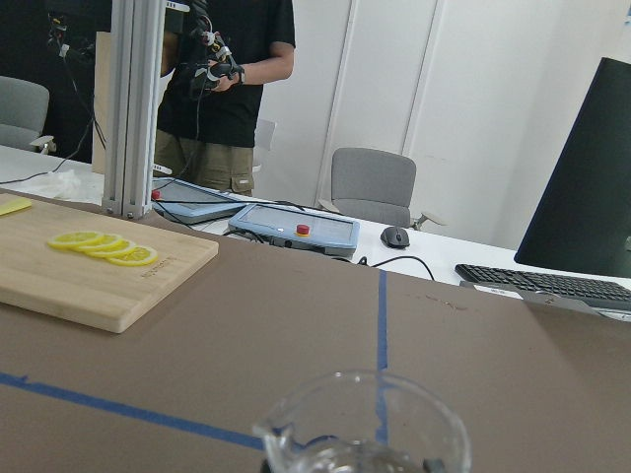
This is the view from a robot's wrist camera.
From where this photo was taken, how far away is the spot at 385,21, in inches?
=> Its depth is about 90.9 in.
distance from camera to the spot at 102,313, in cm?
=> Its depth is about 40.5 cm.
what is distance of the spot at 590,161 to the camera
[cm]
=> Roughly 66.1 cm from the viewpoint.
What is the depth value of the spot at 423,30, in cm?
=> Approximately 230.2 cm.
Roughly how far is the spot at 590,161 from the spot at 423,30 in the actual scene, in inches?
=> roughly 74.4 in
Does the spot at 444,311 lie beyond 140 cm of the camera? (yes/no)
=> no
